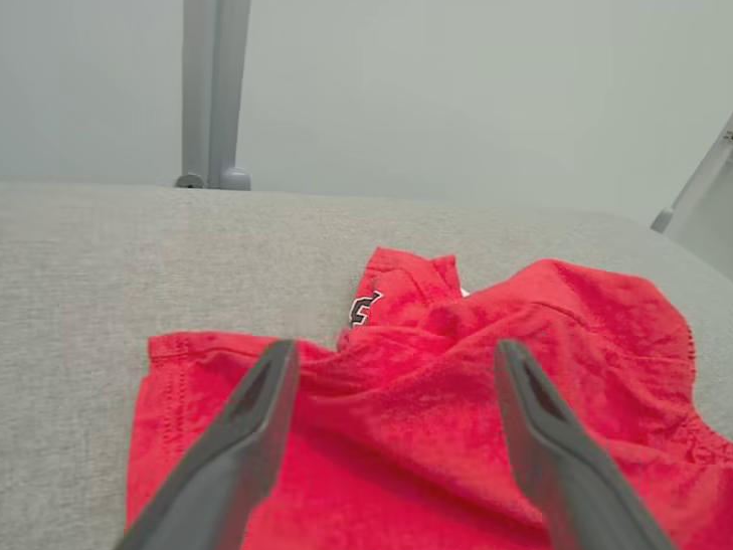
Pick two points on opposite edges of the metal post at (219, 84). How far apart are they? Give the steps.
Actual size: about 6.6 cm
Edge pixels: (182, 84), (241, 85)
Size in pixels = sqrt((241 - 182)^2 + (85 - 84)^2) = 59 px
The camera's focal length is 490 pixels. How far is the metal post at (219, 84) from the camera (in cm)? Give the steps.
Distance from the camera = focal length * actual size / size in pixels = 490 * 6.6 / 59 = 54.8 cm
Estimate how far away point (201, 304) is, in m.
0.237
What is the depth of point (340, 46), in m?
0.604
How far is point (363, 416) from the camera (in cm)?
18.0
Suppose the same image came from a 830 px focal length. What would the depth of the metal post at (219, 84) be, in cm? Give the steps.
Distance from the camera = focal length * actual size / size in pixels = 830 * 6.6 / 59 = 92.8 cm
